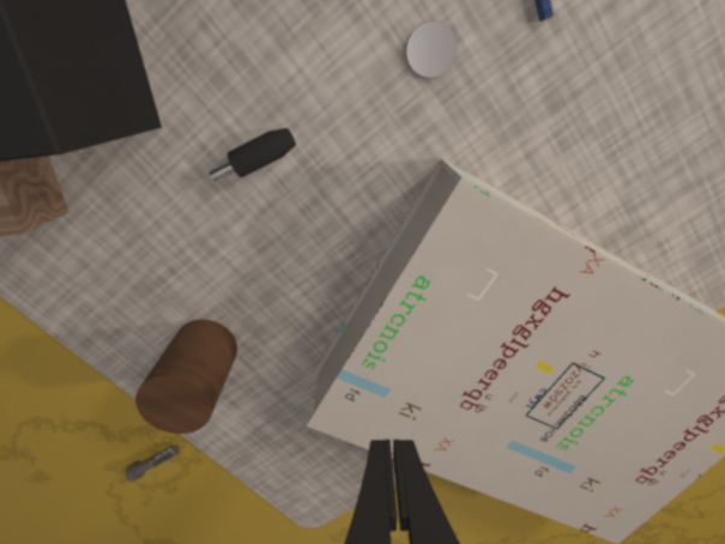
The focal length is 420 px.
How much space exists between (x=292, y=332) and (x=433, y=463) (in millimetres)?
87

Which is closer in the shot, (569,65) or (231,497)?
(569,65)

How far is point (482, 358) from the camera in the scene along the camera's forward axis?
6.60 inches

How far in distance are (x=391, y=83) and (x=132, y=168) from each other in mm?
108

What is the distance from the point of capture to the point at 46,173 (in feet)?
0.54

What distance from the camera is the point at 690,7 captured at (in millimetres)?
150

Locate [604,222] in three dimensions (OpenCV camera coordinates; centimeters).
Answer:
(10.4, -2.1, 18.3)

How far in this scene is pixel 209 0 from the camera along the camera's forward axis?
14.5 centimetres

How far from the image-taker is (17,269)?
0.18 m

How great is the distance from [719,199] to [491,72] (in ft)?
0.37

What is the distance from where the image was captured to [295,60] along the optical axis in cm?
15.4

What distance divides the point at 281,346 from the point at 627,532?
7.75 inches

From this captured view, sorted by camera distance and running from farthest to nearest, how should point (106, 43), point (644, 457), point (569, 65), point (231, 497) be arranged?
point (231, 497) → point (644, 457) → point (569, 65) → point (106, 43)

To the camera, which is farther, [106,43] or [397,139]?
[397,139]

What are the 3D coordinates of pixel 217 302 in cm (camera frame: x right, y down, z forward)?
(-6.7, 1.4, 19.5)

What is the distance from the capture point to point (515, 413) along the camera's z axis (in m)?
0.18

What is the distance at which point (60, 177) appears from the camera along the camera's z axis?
169 millimetres
